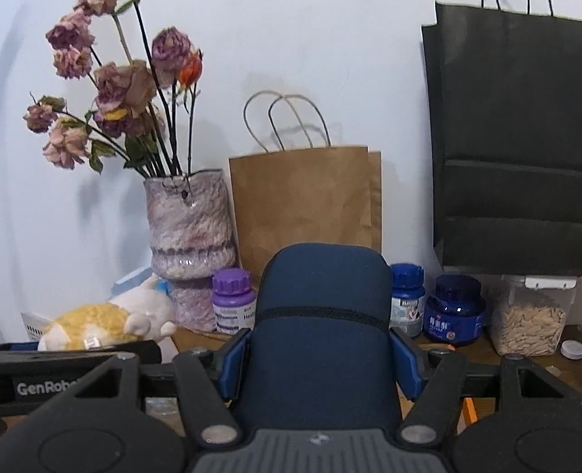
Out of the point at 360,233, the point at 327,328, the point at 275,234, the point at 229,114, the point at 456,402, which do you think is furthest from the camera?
the point at 229,114

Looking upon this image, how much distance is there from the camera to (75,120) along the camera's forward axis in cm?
38.8

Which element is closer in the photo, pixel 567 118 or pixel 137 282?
pixel 567 118

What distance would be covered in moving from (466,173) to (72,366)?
14.80 inches

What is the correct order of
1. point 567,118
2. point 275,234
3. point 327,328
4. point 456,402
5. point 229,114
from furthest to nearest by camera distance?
point 229,114
point 275,234
point 567,118
point 327,328
point 456,402

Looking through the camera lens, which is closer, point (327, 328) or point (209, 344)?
point (327, 328)

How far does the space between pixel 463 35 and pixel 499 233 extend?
233 mm

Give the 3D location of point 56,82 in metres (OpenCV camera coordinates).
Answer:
(-0.590, -0.385, 0.629)

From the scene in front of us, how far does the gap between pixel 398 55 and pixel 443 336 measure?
393mm

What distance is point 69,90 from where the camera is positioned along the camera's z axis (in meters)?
0.616

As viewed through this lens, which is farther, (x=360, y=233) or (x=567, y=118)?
(x=360, y=233)

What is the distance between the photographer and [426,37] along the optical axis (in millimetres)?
371

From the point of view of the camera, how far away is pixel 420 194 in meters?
0.452

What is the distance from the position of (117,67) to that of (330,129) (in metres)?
0.302

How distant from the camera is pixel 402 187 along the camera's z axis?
0.458 m

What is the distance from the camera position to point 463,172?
1.080ft

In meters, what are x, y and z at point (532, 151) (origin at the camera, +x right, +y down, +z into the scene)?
(0.262, -0.099, 0.297)

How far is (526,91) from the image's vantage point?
0.286 meters

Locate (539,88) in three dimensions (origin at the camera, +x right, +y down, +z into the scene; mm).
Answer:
(272, -172, 278)

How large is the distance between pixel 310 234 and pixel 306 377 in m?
0.340

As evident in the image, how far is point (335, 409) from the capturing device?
0.090 metres

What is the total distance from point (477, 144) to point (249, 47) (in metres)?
0.367

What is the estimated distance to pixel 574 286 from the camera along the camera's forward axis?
300 millimetres
